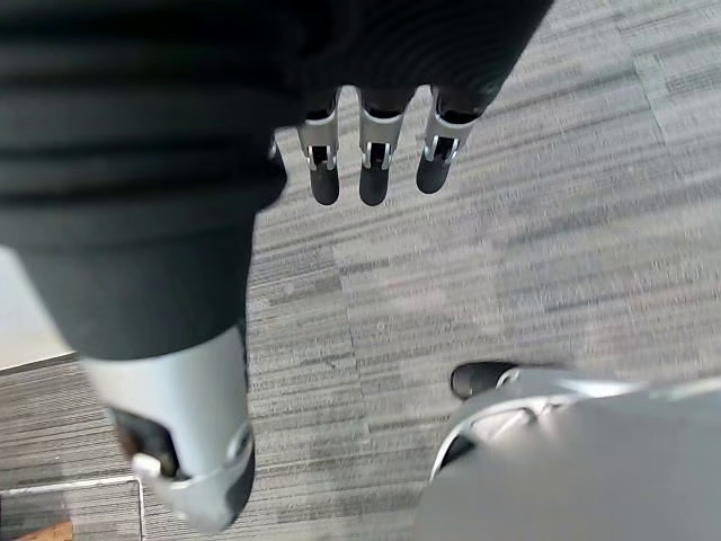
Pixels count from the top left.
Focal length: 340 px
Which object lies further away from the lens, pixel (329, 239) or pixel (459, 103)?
Pixel (329, 239).
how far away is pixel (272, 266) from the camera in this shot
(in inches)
Approx. 25.1 inches.
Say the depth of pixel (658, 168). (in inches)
Approx. 20.3 inches.
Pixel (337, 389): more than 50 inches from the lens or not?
Nope.
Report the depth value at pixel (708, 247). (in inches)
Approx. 19.0 inches.
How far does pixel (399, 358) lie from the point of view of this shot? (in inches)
Approx. 21.9 inches.
